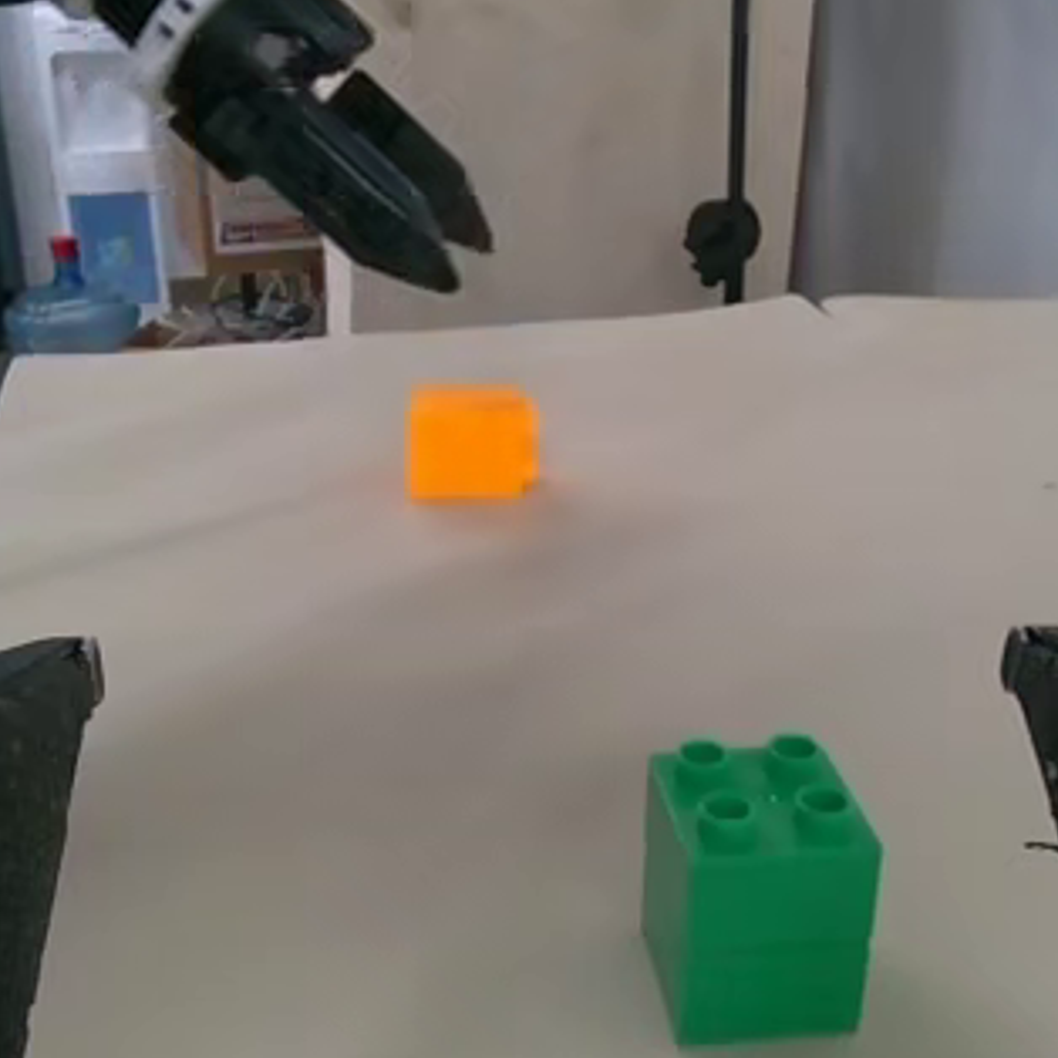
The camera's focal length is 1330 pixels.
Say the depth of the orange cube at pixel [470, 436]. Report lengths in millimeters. 440 millimeters.
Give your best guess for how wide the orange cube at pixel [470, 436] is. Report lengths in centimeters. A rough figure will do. 4 centimeters.
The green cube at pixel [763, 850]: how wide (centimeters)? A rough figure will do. 4 centimeters.
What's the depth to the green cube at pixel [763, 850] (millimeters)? 213 millimeters.
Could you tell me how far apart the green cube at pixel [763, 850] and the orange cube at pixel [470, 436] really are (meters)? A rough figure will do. 0.25 meters.
